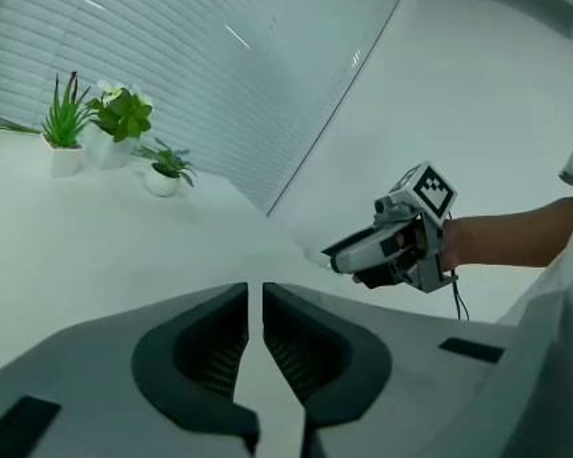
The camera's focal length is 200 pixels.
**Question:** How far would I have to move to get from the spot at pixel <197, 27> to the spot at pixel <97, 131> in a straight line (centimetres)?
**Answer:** 31

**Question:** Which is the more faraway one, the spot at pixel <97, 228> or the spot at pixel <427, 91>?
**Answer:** spot at pixel <427, 91>

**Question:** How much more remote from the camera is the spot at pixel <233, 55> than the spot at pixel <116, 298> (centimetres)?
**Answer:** 23

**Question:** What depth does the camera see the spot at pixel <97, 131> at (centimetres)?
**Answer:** 20

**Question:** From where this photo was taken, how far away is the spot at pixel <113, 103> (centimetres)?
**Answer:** 18

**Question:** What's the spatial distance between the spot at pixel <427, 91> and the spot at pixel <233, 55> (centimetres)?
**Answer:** 88

